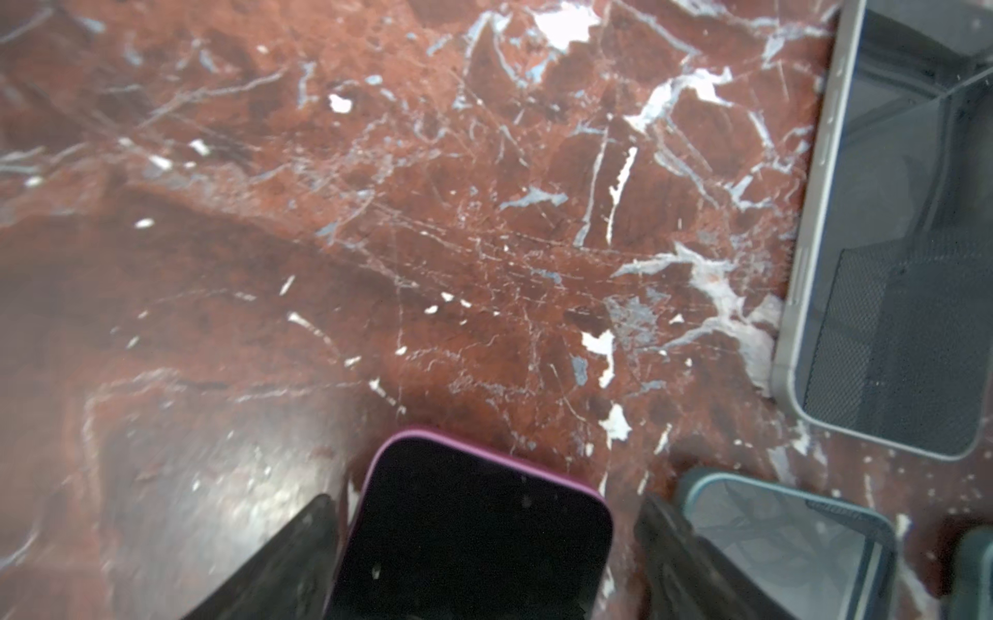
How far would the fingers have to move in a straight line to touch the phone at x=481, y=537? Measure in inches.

~0.5 inches.

